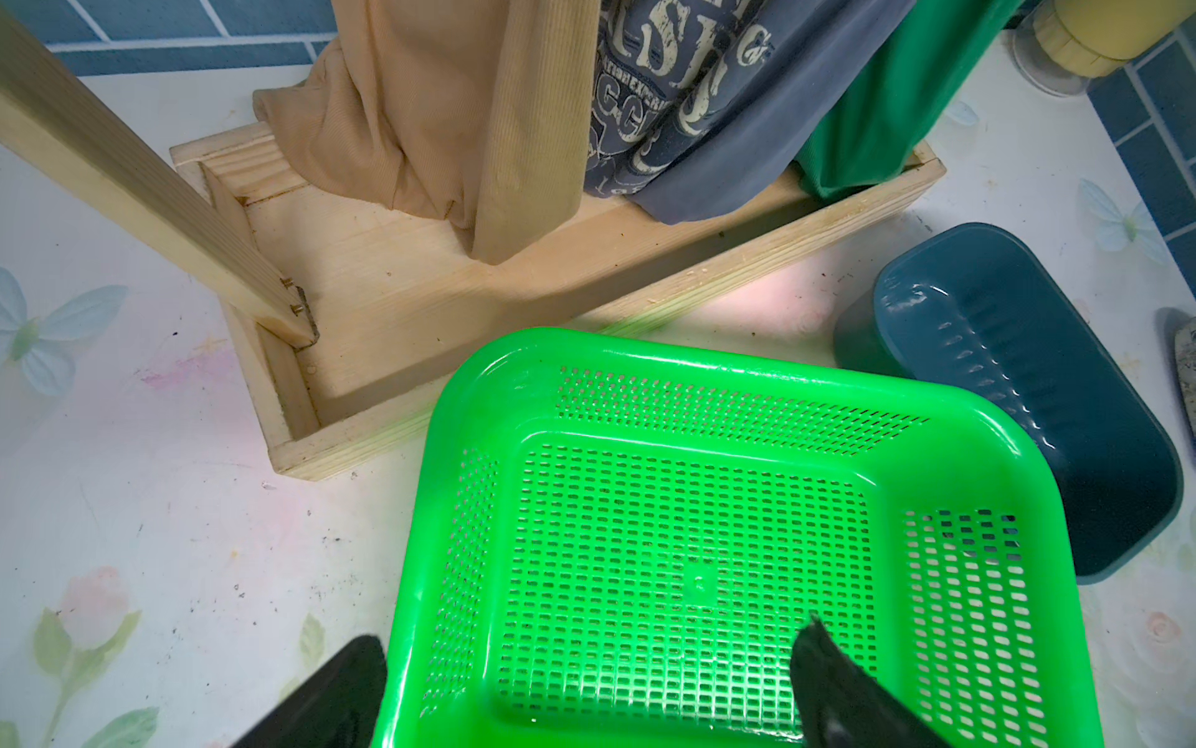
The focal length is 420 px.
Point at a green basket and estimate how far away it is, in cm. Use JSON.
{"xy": [662, 500], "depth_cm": 31.5}
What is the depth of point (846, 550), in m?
0.321
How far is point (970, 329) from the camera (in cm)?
37.8
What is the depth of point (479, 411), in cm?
25.0
